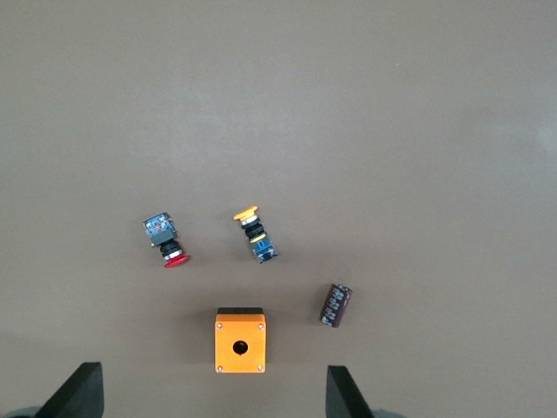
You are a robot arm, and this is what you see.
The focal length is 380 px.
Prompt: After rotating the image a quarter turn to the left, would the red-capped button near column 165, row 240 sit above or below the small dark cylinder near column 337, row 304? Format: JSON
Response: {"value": "below"}

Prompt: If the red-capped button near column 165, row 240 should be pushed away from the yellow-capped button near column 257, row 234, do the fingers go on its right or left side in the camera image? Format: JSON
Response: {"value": "right"}

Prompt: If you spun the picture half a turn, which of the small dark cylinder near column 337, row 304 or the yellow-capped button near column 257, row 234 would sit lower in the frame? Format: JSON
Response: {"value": "the yellow-capped button"}

